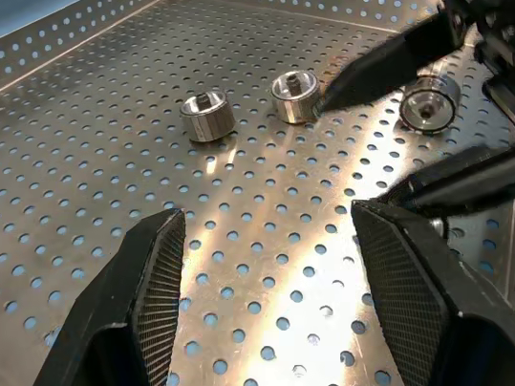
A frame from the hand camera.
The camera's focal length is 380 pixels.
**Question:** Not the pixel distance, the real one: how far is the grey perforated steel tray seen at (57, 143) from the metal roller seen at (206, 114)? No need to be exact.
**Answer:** around 0.12 m

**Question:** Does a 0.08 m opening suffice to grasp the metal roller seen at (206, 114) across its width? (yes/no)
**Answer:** yes

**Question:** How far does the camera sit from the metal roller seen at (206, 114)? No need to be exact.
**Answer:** around 0.27 m

